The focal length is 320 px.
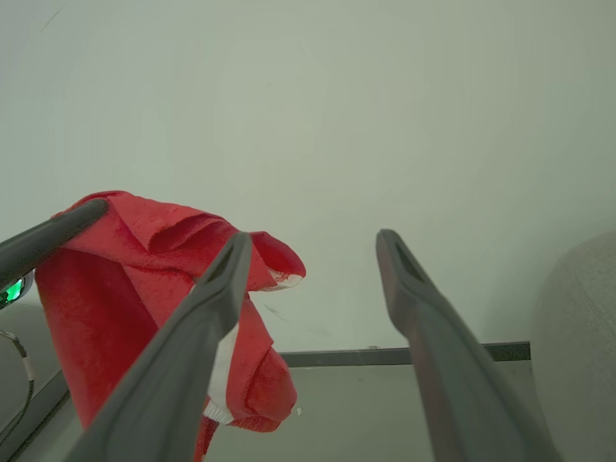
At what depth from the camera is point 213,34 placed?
0.427m

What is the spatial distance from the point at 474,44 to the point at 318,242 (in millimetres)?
352

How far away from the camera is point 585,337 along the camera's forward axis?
0.290 meters

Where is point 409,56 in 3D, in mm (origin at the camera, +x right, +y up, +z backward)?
(125, 215, -384)

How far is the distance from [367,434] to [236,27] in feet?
2.308

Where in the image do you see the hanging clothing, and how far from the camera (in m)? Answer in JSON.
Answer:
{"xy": [142, 269], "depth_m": 0.191}

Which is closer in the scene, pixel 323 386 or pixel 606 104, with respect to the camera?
pixel 606 104

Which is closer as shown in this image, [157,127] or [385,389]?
[157,127]

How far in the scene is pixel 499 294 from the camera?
515 millimetres

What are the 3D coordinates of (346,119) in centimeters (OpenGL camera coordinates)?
(5.5, 15.7, -44.1)

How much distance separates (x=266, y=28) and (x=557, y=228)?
48.2cm

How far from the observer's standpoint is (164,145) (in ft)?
1.772

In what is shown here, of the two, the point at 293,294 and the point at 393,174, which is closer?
the point at 393,174

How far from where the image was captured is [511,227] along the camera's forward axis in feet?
1.490

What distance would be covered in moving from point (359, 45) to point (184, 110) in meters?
0.288

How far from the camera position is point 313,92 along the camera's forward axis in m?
0.435

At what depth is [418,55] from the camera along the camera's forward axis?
381 millimetres

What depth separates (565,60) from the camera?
34.4cm
